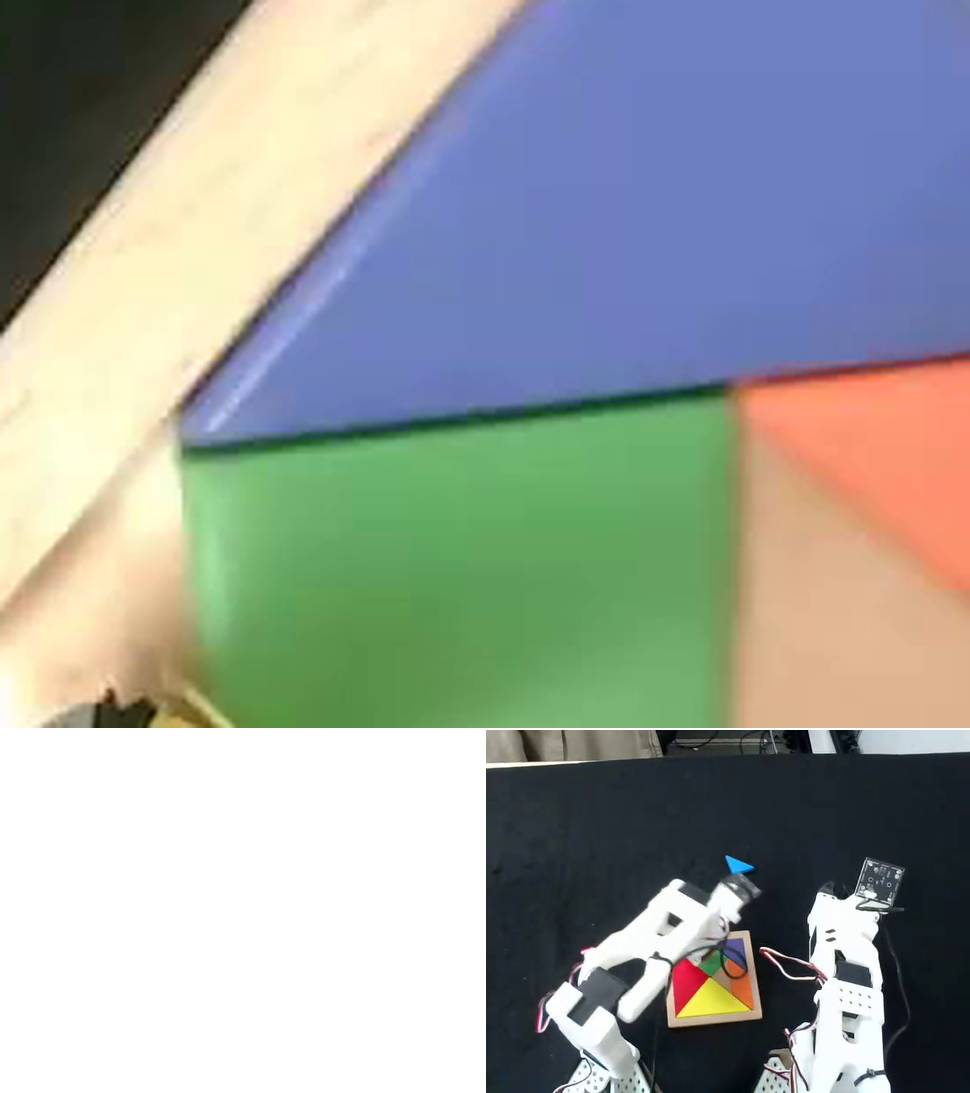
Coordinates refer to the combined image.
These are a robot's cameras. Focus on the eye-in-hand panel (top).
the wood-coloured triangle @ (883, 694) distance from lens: 118 mm
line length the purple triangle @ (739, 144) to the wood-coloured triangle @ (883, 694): 42 mm
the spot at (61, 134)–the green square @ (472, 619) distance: 42 mm
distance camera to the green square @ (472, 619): 111 mm
